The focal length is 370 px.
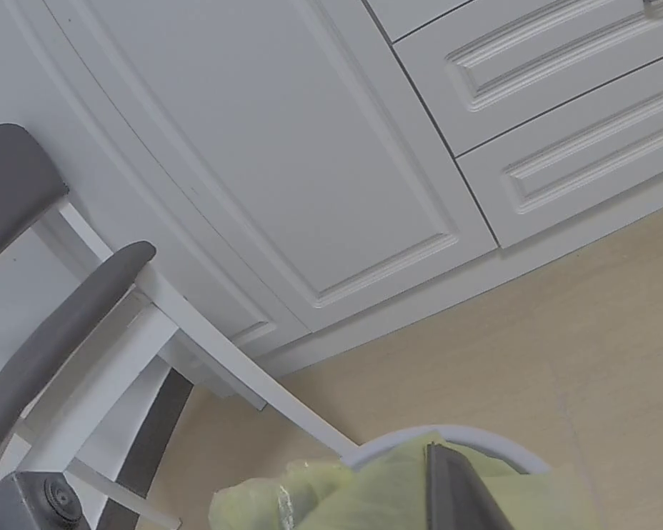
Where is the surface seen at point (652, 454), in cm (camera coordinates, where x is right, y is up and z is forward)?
(32.9, -20.9, 27.1)

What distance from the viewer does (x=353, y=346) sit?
0.77 metres

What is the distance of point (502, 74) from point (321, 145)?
0.27 meters

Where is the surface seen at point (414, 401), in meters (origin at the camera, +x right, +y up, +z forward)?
(0.128, -0.219, 0.564)

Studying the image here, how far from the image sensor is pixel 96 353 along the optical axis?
0.33 metres

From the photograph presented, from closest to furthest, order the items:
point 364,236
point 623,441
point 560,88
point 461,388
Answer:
1. point 623,441
2. point 560,88
3. point 461,388
4. point 364,236

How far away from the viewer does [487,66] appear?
42.0cm

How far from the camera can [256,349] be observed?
807mm

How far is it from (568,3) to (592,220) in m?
0.35

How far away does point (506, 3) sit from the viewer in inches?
14.61

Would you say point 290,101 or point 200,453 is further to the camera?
point 200,453

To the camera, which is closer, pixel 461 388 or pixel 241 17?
pixel 241 17

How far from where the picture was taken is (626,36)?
348 mm

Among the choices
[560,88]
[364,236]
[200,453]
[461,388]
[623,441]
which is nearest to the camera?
[623,441]

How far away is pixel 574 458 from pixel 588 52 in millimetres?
526

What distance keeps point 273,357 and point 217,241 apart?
0.991 feet

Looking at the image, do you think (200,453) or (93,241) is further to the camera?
(200,453)

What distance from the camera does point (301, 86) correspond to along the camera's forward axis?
0.49 m

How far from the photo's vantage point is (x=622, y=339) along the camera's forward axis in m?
0.39

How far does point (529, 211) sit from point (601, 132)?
0.17m

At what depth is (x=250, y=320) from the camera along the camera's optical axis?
758mm

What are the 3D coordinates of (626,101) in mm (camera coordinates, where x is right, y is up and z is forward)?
(414, 242, 396)

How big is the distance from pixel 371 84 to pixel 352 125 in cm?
6.4
